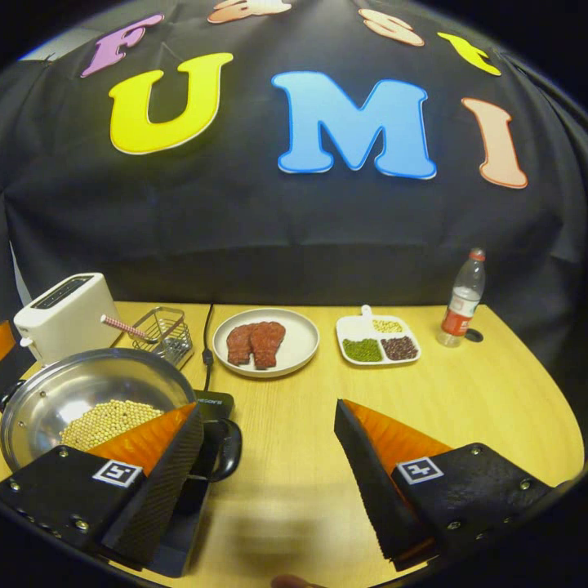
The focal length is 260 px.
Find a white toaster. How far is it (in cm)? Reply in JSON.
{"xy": [59, 325], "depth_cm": 35.5}
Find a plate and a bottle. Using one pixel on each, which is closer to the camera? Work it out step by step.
Plate: at (299, 345), depth ≈ 49.6 cm
Bottle: at (469, 282), depth ≈ 37.7 cm
Depths: 37.7 < 49.6
Closer: bottle
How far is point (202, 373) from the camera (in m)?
0.444
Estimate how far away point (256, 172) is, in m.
0.478
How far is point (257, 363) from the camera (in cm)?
43.8
